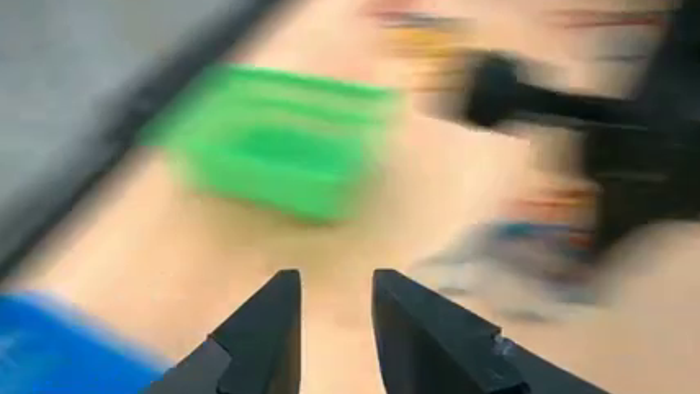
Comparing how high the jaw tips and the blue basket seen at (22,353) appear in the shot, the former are higher.
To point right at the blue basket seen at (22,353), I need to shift 17 centimeters left and 14 centimeters down.
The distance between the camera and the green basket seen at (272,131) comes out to 47 centimeters.
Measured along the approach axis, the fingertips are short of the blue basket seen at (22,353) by 17 centimeters.
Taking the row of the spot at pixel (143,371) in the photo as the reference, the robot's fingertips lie above it.
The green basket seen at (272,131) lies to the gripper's left.
